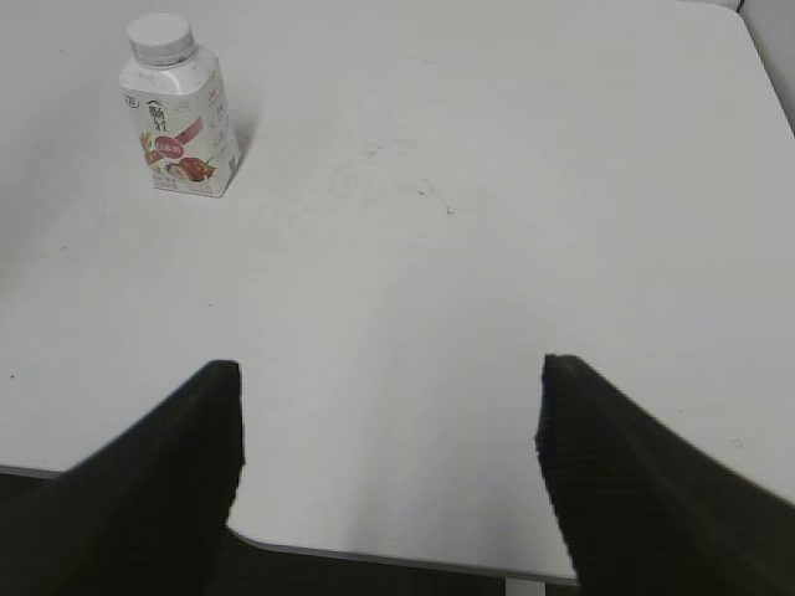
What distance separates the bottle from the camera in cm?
40.9 centimeters
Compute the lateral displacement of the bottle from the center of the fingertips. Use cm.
13.6 centimeters left
